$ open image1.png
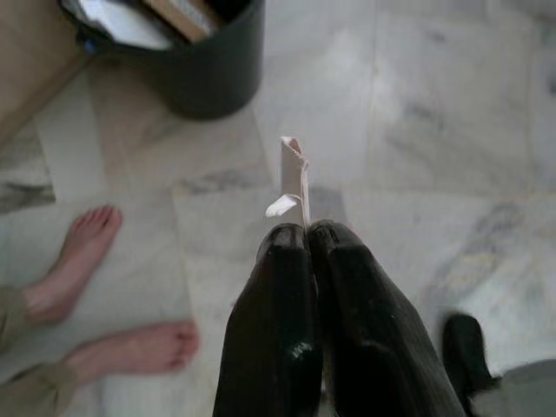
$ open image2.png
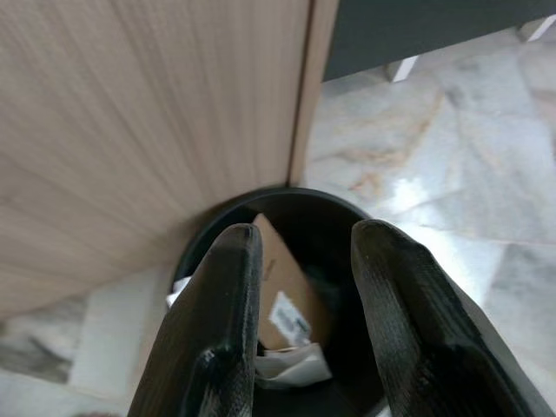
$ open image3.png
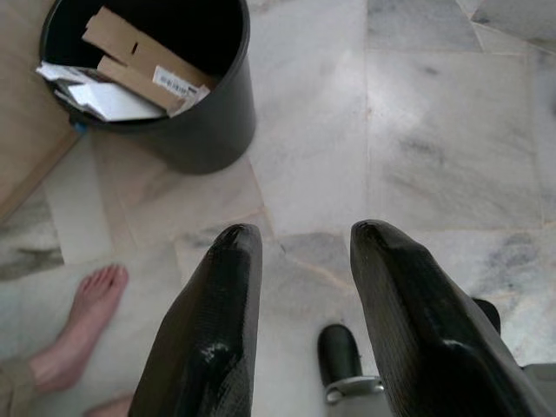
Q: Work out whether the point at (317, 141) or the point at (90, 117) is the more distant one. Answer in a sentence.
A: It would be the point at (317, 141).
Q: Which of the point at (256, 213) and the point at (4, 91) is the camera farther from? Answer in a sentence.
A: The point at (256, 213) is the more distant one.
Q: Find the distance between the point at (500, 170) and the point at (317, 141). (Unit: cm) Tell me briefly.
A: Straight line: 36.4 centimetres.
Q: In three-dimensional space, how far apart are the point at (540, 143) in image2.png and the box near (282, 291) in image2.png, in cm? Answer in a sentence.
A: My estimate is 78.9 centimetres.
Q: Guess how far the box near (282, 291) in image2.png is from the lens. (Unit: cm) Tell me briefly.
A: Maybe 49.4 centimetres.
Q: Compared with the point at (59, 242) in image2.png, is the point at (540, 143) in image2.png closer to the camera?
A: No.
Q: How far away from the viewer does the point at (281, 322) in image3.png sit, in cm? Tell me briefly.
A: Approximately 65.1 centimetres.
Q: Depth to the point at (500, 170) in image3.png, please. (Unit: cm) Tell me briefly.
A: 68.7 centimetres.
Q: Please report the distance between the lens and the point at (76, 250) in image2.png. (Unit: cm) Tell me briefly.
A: About 43.2 centimetres from the camera.
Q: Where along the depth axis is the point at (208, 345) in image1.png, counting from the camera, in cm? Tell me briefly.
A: Around 64.3 centimetres.
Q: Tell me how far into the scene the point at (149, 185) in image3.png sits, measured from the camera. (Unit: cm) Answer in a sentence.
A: The point at (149, 185) in image3.png sits about 75.9 centimetres away.
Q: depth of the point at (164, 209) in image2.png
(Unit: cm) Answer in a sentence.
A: The point at (164, 209) in image2.png sits about 42.6 centimetres away.
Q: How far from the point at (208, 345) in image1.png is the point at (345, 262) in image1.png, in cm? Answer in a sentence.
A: My estimate is 63.9 centimetres.
